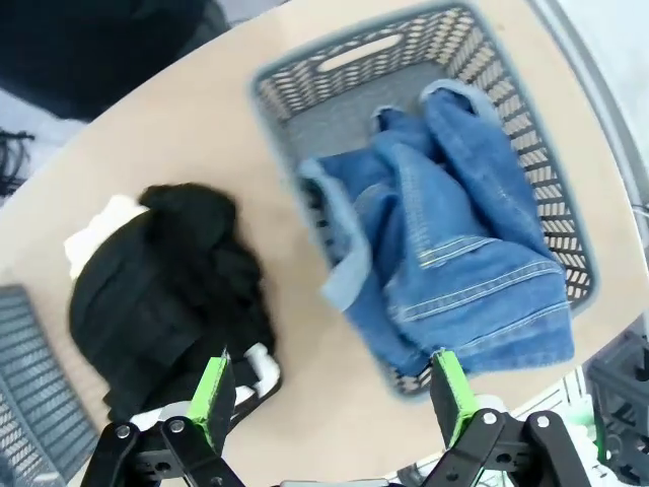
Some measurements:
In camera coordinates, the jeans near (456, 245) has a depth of 24.8 cm.
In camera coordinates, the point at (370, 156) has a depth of 31.7 cm.
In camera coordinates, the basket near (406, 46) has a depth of 32.0 cm.
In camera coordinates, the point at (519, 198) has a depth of 30.5 cm.
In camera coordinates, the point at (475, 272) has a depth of 25.3 cm.
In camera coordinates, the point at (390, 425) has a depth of 41.5 cm.
